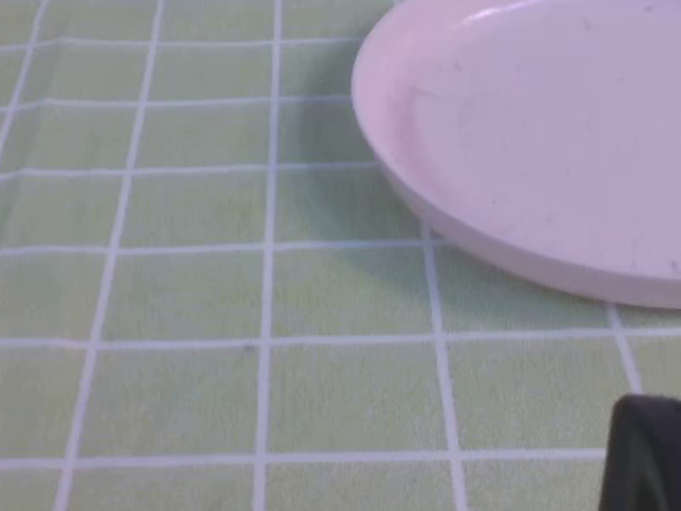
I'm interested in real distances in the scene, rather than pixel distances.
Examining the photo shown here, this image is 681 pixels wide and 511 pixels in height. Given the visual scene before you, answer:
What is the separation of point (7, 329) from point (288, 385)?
0.280 ft

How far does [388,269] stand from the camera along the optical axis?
317 mm

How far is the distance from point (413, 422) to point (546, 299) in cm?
5.9

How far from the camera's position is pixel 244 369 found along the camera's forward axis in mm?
289

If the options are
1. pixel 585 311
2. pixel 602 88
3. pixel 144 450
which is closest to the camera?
pixel 144 450

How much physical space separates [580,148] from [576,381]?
10.0 centimetres

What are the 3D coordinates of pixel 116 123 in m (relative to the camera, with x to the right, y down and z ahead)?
(-0.080, -0.047, 0.376)

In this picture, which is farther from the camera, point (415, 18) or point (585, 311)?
point (415, 18)

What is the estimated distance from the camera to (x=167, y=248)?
326 mm

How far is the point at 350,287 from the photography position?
312mm

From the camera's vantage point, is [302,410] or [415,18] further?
[415,18]

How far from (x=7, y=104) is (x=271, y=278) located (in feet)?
0.462

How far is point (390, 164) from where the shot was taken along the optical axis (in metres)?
0.319

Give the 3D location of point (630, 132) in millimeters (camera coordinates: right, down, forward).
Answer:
(96, -41, 359)

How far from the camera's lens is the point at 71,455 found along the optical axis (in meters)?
0.269

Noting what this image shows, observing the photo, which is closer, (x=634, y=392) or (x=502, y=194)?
(x=634, y=392)

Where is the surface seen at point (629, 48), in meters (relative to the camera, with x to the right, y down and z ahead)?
(0.105, -0.076, 0.395)

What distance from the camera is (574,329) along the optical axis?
0.297m

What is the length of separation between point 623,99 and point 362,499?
0.186 m

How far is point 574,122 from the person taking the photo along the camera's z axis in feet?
1.196

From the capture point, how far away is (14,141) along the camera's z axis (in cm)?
37.1

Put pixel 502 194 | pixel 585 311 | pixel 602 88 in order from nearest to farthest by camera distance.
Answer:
pixel 585 311 → pixel 502 194 → pixel 602 88

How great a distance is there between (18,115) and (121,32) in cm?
6.4
